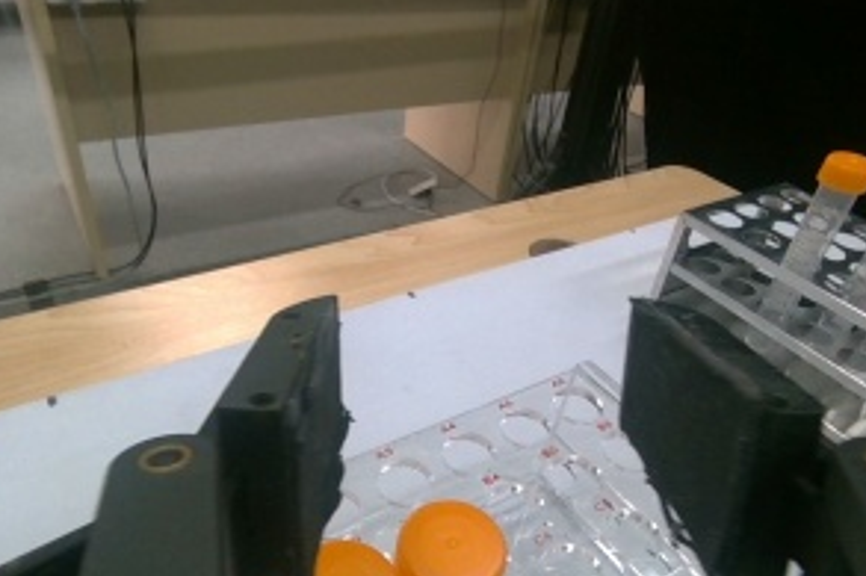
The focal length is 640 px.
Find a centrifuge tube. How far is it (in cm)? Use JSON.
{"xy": [849, 169], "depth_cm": 28.0}
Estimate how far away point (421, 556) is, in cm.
11.7
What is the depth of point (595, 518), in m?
0.190
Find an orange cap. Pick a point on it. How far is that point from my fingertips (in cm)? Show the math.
Where the fingertips would meet: at (473, 382), depth ≈ 11.4 cm
Orange cap: at (453, 542), depth ≈ 12.0 cm
Forward = object depth - fingertip depth = 12.0 - 11.4 = 0.6 cm
Right of the fingertips ≈ -0.3 cm
Down from the fingertips ≈ 3.0 cm
Total distance = √(forward² + right² + down²) = √(0.6² + (-0.3)² + 3.0²) = 3.1 cm
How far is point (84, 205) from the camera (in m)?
1.457
